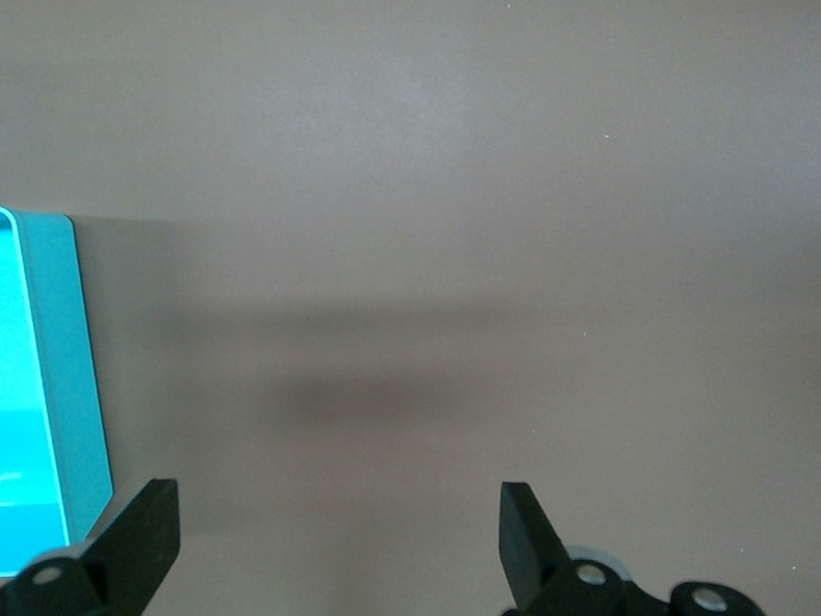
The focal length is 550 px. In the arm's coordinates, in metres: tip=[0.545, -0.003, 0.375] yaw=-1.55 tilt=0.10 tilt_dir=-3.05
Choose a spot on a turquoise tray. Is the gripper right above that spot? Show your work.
Turquoise tray: at (73, 362)
Going straight down, the gripper lands at: (362, 275)
Error right in the picture ≈ -0.273 m
Error up in the picture ≈ -0.069 m
Picture right, in the arm's axes = (cos(yaw), sin(yaw)) = (cos(-1.55), sin(-1.55)) = (0.021, -1.000)
Picture up, in the arm's axes = (-sin(yaw), cos(yaw)) = (1.000, 0.021)
Move = error right * picture right + error up * picture up = -0.273 * (0.021, -1.000) + (-0.069) * (1.000, 0.021) = (-0.075, 0.272) m
Target = tip + move = (0.545, -0.003) + (-0.075, 0.272) = (0.470, 0.269) m
Distance to move = sqrt((-0.075)^2 + 0.272^2) = 0.282 m
Lined up (within 0.02 m)? 0.282 >= 0.02, so no
